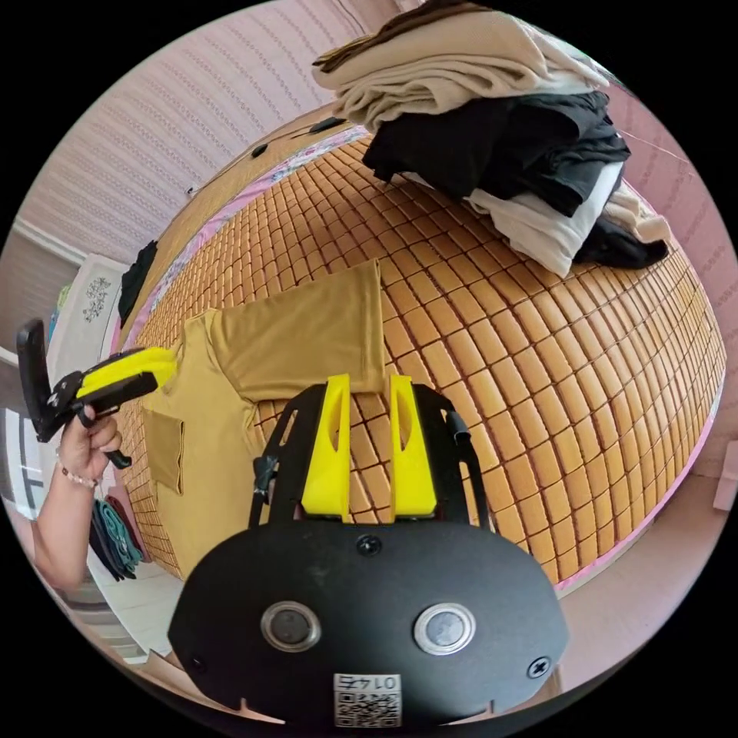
- please estimate depth for pixel (547, 267)
Round it. Say it as you would aloud.
- fourteen centimetres
- Between pixel (526, 245) and pixel (220, 359), how far is it? Round it. Say it as you would aloud.
- thirty-nine centimetres
- Looking at this photo, would you say pixel (460, 314) is nearer to the camera than pixel (220, 359)? Reply YES or NO.
- YES
- closer to camera: pixel (217, 488) or pixel (526, 245)?
- pixel (526, 245)
- I need the actual distance from pixel (460, 314) to pixel (405, 306), not the on-screen one. Round it. Say it as you would aloud.
- five centimetres
- Need depth of pixel (493, 282) from the camera. Round it. Say it as you would aloud.
- seventeen centimetres
- How long would a straight line from pixel (547, 267) to pixel (493, 282) be? Round it. Say it as you would aloud.
- six centimetres
